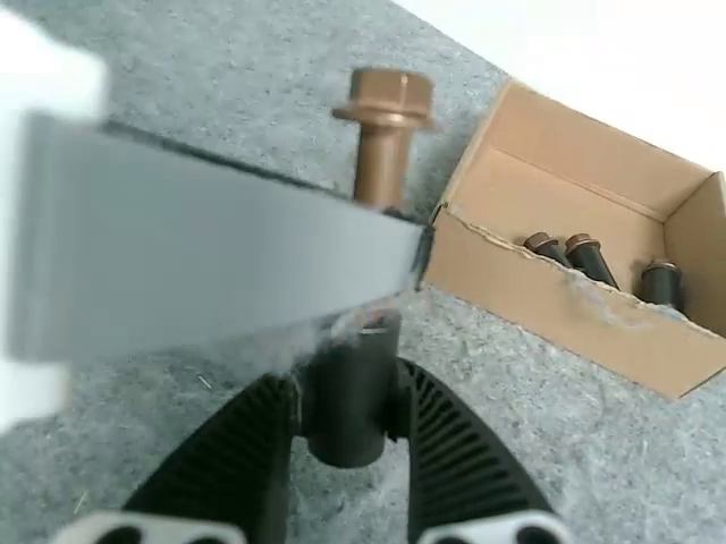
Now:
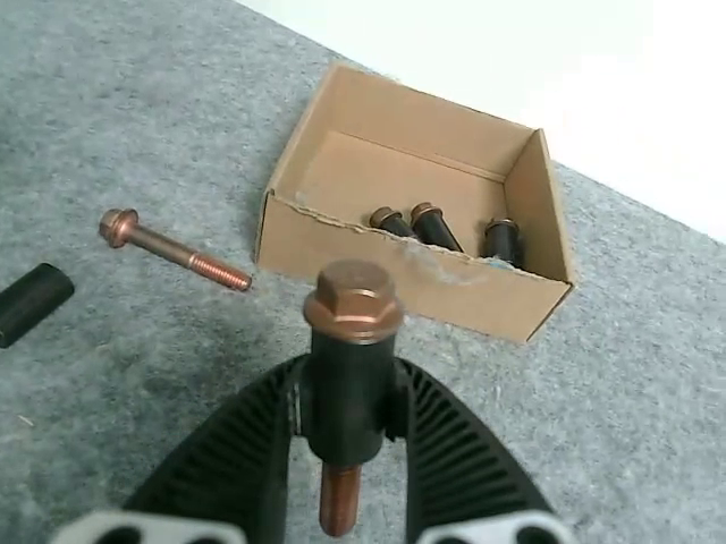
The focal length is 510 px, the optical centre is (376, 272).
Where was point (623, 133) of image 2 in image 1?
out of view
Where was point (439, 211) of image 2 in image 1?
[598, 244]
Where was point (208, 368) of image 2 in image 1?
hidden
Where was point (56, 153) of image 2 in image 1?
[243, 141]
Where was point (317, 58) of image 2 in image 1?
[478, 71]
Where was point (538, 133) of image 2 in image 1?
[716, 176]
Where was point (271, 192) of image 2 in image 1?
[445, 205]
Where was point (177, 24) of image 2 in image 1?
[352, 28]
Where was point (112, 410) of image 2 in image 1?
hidden
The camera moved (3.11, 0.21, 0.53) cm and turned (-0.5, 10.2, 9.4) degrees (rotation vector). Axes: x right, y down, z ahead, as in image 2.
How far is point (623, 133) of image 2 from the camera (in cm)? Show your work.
Match in image 1: out of view, so can't triangulate
Depth: about 40.4 cm
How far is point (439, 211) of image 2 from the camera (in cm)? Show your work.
Match in image 1: (598, 244)
Lens distortion: small
Corrected for the turn = (598, 244) rotated by (0.5, -10.2, -9.4) degrees = (490, 215)
Disparity in x = 490 - 439 = 51 px
Pixels from centre = 490 - 376 = 114 px
Depth = (focal length * move right - pixels from centre * move ahead) / disparity = (510 * 3.11 - 114 * 0.53) / 51 = (1586.1 - 60.42) / 51 = 1525.68 / 51 = 29.9 cm
